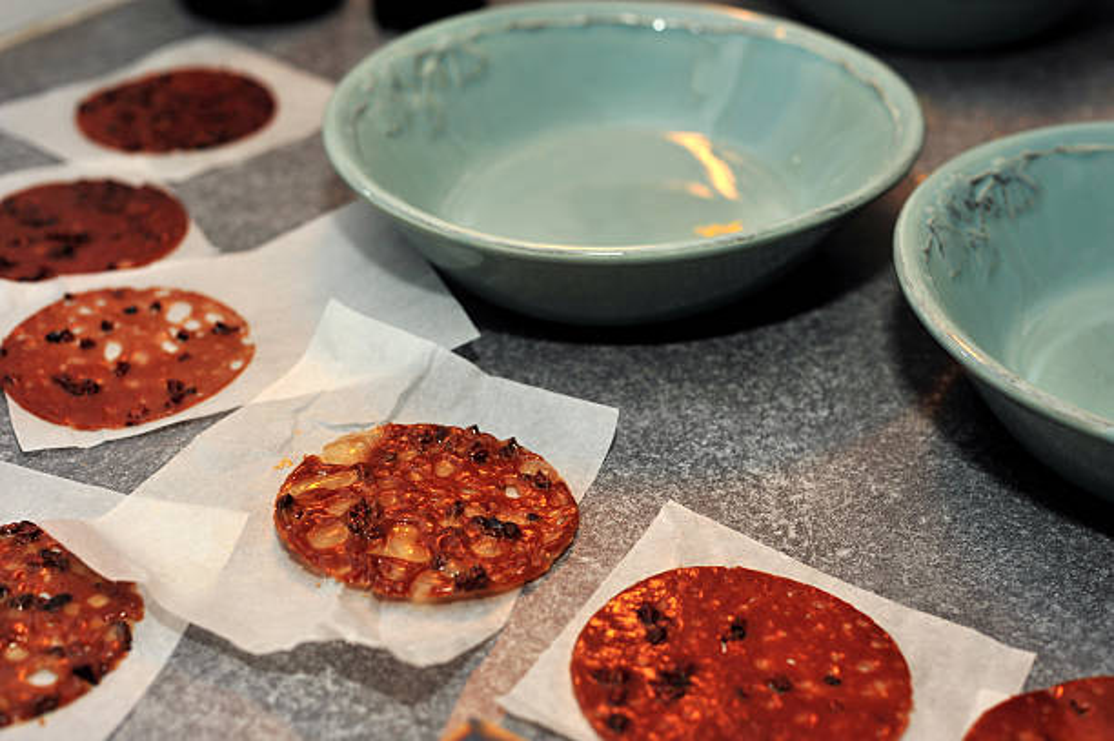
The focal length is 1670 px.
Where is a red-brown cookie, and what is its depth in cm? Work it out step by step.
Location: (425, 512)
Edge pixels: (275, 508), (577, 516)
Span in pixels = √((577 - 275)² + (516 - 508)²) = 302 px
Actual span ≈ 8.3 cm
Distance = focal length · actual span / span in pixels = 1670 · 8.3 / 302 = 45.9 cm
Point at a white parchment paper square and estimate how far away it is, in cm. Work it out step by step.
Location: (319, 417)
Edge pixels: (170, 603), (607, 406)
Span in pixels = √((607 - 170)² + (603 - 406)²) = 479 px
Actual span ≈ 13.9 cm
Distance = focal length · actual span / span in pixels = 1670 · 13.9 / 479 = 48.5 cm
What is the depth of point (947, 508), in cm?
47.3
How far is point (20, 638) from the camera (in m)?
0.427
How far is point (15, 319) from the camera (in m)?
0.539
